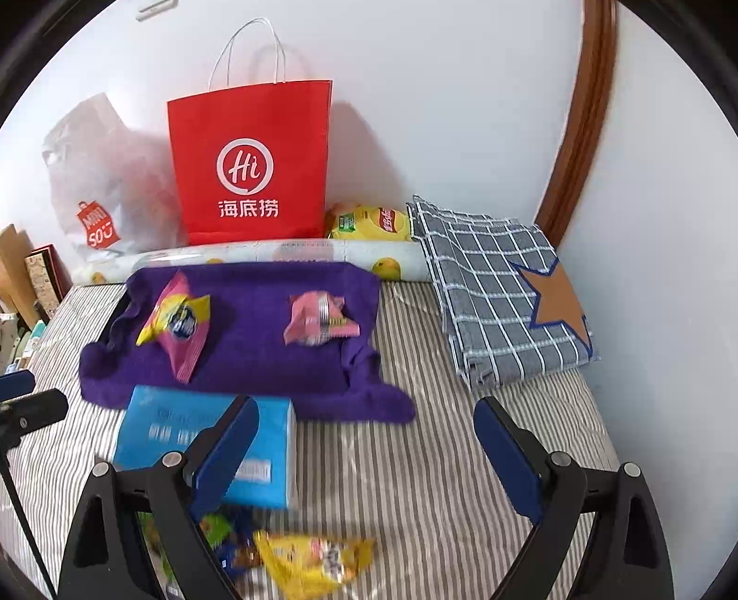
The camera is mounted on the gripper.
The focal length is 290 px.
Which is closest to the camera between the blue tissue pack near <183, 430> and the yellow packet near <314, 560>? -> the yellow packet
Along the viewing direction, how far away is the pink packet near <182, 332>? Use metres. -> about 0.255 m
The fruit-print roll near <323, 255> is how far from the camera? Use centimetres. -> about 38.9 cm
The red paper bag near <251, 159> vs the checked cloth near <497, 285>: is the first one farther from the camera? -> nope
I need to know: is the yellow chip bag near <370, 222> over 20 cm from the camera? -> yep
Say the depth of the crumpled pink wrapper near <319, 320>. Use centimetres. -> about 28.4 cm
